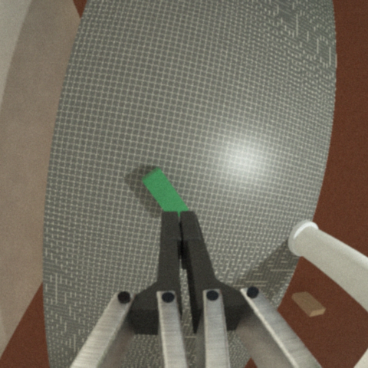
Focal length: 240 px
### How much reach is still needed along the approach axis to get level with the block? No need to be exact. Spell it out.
two hundred fifty-seven millimetres

